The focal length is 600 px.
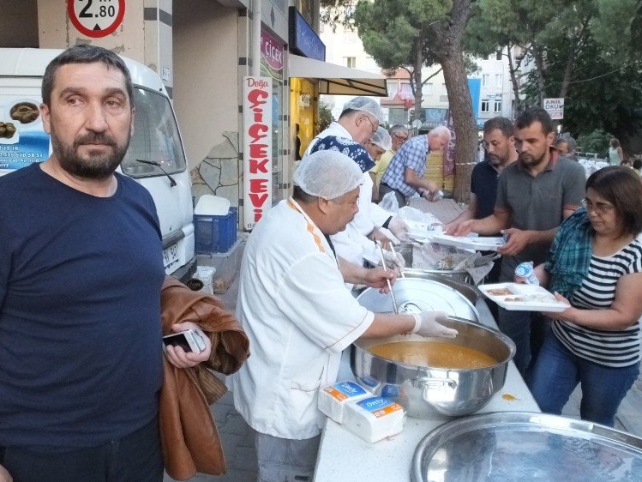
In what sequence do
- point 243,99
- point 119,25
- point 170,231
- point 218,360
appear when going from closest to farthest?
point 218,360
point 170,231
point 119,25
point 243,99

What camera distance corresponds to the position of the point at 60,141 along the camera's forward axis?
1.59m

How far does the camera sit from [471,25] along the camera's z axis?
110 feet

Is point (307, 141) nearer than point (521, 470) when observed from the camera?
No

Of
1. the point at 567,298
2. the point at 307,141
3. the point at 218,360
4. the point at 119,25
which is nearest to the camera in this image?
the point at 218,360

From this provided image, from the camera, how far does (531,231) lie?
11.3 ft

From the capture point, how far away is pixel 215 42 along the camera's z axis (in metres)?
9.43

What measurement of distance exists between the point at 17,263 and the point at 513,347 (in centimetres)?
160

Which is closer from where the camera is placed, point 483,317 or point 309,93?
point 483,317

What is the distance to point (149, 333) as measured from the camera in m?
1.78

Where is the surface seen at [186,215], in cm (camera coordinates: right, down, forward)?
(-119, -22, 538)

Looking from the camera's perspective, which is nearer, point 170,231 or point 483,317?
point 483,317

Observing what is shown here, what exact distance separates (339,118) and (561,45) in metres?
33.3

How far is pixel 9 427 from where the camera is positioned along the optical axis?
1594 millimetres

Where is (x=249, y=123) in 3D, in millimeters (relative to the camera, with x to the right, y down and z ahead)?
(-1030, -1692, 8704)

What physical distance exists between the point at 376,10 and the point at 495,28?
5.55m

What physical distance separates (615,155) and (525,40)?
562 inches

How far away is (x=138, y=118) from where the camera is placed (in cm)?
464

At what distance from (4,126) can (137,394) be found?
3.21 m

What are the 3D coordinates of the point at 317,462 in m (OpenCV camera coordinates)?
(-0.01, 0.64, 1.75)

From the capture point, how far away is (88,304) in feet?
5.22

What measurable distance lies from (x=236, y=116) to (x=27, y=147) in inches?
211

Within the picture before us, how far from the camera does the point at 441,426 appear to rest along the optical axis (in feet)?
6.05
